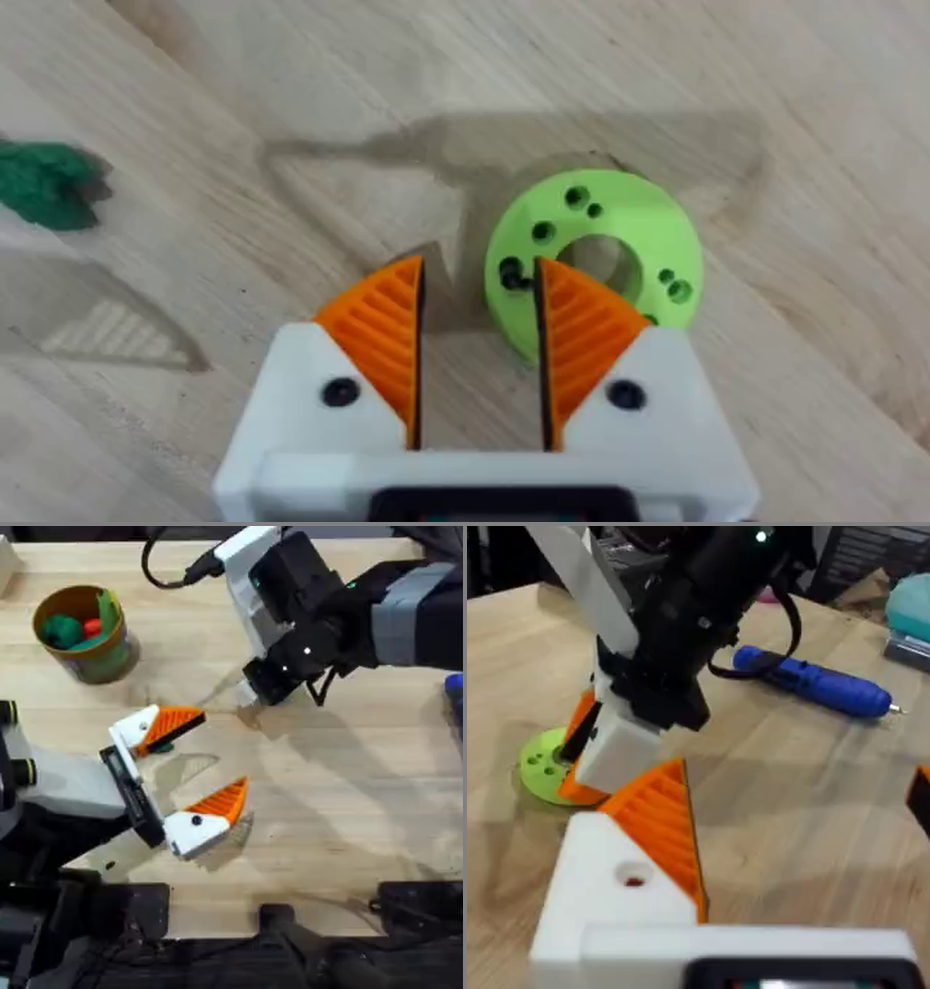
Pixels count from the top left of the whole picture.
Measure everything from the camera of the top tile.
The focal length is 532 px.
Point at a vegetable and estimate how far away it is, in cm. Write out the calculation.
Pixel: (53, 183)
Opposite edges: (47, 226), (51, 144)
Size in the image = sqrt((51 - 47)^2 + (226 - 144)^2) = 82 px
Actual size ≈ 3.3 cm
Distance = focal length * actual size / size in the image = 532 * 3.3 / 82 = 21.4 cm
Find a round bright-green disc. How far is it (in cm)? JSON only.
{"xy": [638, 248], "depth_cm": 21.3}
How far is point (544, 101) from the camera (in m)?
0.22
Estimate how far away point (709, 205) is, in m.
0.23
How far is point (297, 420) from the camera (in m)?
0.12
